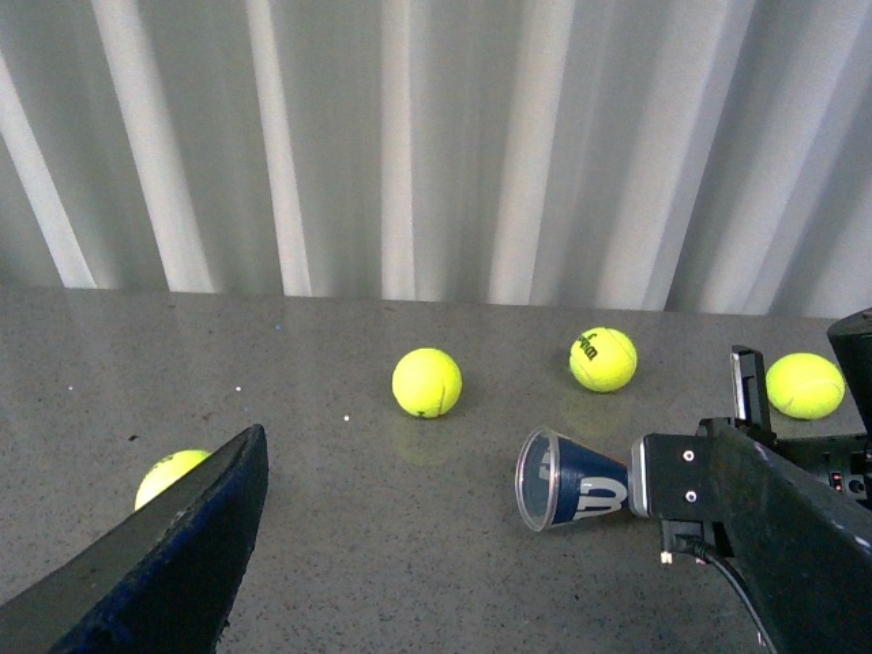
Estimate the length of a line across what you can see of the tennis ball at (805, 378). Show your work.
Real span ≈ 6.7 cm
Endpoints: (805, 353), (805, 418)
Apparent span = 418 − 353 = 65 px
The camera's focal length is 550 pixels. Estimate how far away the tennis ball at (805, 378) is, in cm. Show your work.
Distance = focal length × real span ÷ apparent span = 550 × 6.7 ÷ 65 = 56.7 cm
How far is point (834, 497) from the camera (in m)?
0.079
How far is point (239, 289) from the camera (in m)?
0.777
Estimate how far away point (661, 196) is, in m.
0.661
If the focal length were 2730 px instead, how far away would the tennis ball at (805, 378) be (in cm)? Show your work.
Distance = focal length × real span ÷ apparent span = 2730 × 6.7 ÷ 65 = 281.4 cm
